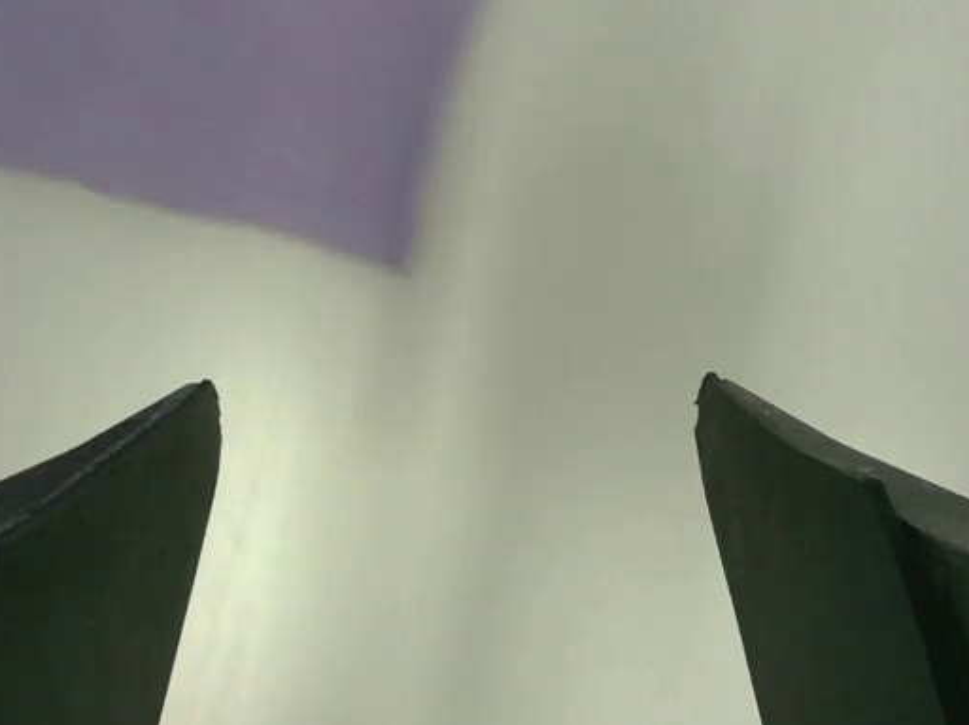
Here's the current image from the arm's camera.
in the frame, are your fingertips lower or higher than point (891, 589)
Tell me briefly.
The fingertips are higher in the frame.
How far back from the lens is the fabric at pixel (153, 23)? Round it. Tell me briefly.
Depth: 12 in.
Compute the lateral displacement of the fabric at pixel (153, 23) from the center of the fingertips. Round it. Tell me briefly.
Should be 5 in to the left.
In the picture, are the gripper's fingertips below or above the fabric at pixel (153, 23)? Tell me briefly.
The gripper's fingertips appear below the fabric at pixel (153, 23) in the picture.
